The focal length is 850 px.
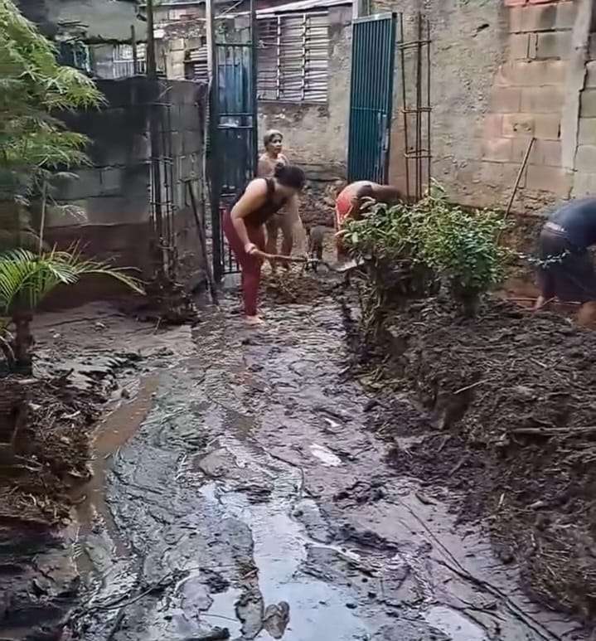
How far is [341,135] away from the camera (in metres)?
12.7

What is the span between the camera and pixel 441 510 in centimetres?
414

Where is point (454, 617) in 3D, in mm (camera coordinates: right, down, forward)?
(610, 1155, 3328)

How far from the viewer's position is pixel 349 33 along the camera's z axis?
11992 mm

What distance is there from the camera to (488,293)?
5801mm

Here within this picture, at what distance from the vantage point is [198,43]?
15406 millimetres

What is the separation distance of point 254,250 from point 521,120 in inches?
115

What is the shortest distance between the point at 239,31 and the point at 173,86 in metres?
3.44

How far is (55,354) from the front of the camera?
6418 mm

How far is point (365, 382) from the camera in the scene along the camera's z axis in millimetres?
5938

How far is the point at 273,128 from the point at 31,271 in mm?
10651

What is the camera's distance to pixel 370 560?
12.3ft

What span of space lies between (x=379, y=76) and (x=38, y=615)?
7359mm

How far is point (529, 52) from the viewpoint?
795cm

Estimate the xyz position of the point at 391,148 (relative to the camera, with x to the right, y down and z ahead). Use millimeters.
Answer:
(1082, -1982, 9875)

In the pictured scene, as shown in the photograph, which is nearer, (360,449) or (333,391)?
(360,449)

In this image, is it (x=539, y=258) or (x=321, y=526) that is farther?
(x=539, y=258)

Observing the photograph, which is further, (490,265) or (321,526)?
(490,265)

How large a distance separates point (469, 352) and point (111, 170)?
384cm

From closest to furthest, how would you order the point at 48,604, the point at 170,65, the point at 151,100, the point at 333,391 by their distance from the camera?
1. the point at 48,604
2. the point at 333,391
3. the point at 151,100
4. the point at 170,65

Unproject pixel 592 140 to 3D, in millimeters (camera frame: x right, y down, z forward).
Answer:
(2518, -1539, 7316)

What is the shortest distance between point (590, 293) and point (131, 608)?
4306 mm

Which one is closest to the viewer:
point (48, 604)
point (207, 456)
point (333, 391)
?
point (48, 604)
